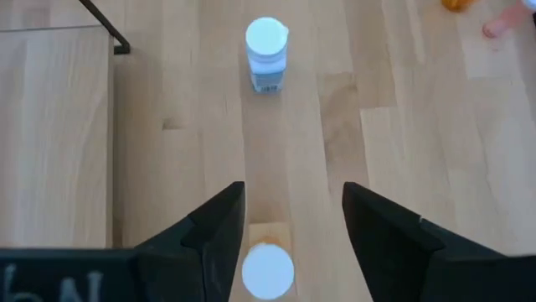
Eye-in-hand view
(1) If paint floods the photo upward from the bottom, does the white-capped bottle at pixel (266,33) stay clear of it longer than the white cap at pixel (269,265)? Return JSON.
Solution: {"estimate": "yes"}
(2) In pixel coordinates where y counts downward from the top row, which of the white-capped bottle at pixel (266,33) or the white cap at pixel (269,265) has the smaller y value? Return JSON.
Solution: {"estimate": "the white-capped bottle"}
